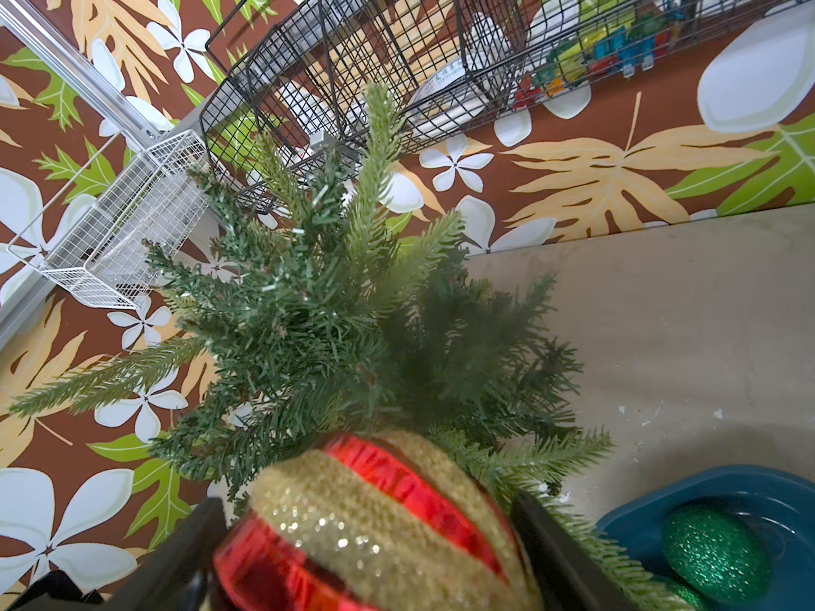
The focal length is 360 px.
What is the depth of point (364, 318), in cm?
17.1
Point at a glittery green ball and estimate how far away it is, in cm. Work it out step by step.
Location: (714, 551)
Opposite edges: (689, 583), (743, 523)
Span in pixels = √((743 − 689)² + (583 − 523)²) = 81 px
True span ≈ 5.4 cm
Depth = focal length × true span / span in pixels = 360 × 5.4 / 81 = 24.0 cm
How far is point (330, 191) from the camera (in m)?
0.17
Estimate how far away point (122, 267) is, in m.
0.47
